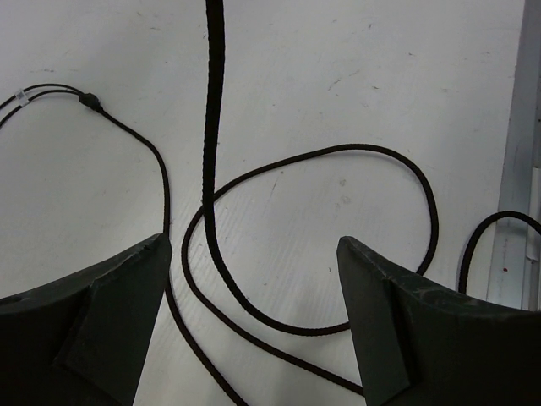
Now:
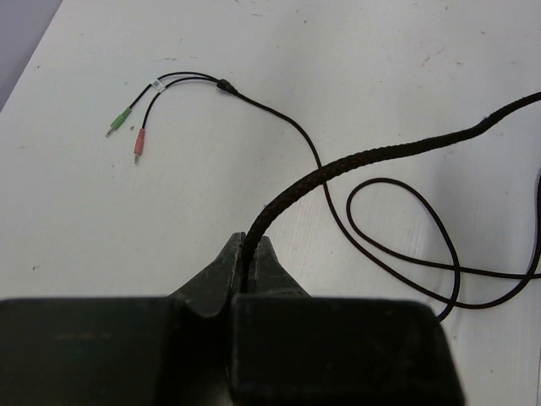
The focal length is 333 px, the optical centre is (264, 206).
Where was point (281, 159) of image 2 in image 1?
[126, 194]
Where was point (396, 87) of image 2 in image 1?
[292, 112]
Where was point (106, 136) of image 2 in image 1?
out of view
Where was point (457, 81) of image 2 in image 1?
[370, 109]
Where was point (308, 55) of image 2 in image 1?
[197, 72]
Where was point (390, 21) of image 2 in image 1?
[301, 38]
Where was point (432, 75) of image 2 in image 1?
[339, 100]
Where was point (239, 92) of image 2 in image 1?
[104, 110]
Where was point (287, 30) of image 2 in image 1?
[182, 44]
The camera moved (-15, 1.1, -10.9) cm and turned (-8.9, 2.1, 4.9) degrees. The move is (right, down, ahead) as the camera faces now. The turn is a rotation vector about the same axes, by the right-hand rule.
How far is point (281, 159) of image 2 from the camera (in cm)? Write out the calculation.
Match in image 1: (126, 194)
Lens distortion: small
With the camera's turn undone = (126, 194) rotated by (8.9, -2.1, -4.9) degrees = (106, 154)
Shift in x = 106 - 281 = -175 px
Pixels from centre = 106 - 264 = -158 px
Depth = (focal length * move right - pixels from centre * move ahead) / shift = (333 * (-15) - (-158) * (-10.9)) / (-175) = (-4995 - 1722.2) / (-175) = -6717.2 / (-175) = 38.4 cm
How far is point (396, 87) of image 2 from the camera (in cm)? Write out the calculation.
Match in image 1: (292, 112)
Lens distortion: small
With the camera's turn undone = (292, 112) rotated by (8.9, -2.1, -4.9) degrees = (270, 52)
Shift in x = 270 - 396 = -126 px
Pixels from centre = 270 - 264 = 6 px
Depth = (focal length * move right - pixels from centre * move ahead) / shift = (333 * (-15) - 6 * (-10.9)) / (-126) = (-4995 - (-65.4)) / (-126) = -4929.6 / (-126) = 39.1 cm
